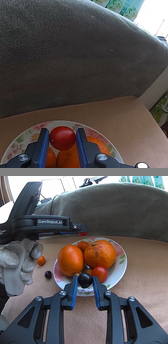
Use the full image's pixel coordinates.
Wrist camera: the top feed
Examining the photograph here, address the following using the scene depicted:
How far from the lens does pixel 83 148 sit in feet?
0.29

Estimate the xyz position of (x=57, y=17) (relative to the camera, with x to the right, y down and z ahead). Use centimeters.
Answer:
(-2.3, -6.3, 11.3)

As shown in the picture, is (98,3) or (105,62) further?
(98,3)

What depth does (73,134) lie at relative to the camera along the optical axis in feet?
0.38

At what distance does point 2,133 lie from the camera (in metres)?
0.16

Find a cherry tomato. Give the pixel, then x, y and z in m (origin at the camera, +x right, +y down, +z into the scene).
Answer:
[62, 138], at (-0.018, 0.047, 0.109)

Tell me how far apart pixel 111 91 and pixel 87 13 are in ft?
0.64

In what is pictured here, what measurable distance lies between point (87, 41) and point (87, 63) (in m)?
0.04

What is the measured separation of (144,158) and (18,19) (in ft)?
1.04

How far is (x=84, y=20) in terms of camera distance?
0.13 meters

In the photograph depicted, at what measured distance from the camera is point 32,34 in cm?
10.8

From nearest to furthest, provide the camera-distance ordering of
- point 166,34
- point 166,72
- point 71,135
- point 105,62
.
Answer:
point 71,135 < point 105,62 < point 166,72 < point 166,34

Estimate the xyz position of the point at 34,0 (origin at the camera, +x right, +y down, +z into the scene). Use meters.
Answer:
(-0.039, -0.074, 0.094)

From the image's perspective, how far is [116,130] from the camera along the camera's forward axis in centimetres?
26.3

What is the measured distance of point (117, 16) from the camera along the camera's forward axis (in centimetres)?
16.5

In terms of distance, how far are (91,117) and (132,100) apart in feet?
0.56

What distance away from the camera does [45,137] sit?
0.320 feet

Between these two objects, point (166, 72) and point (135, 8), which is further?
point (166, 72)
